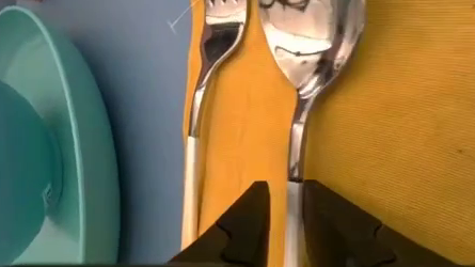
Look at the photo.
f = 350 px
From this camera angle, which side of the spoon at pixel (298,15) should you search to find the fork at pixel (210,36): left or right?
Left.

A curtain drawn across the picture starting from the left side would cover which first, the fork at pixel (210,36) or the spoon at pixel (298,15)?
The fork.

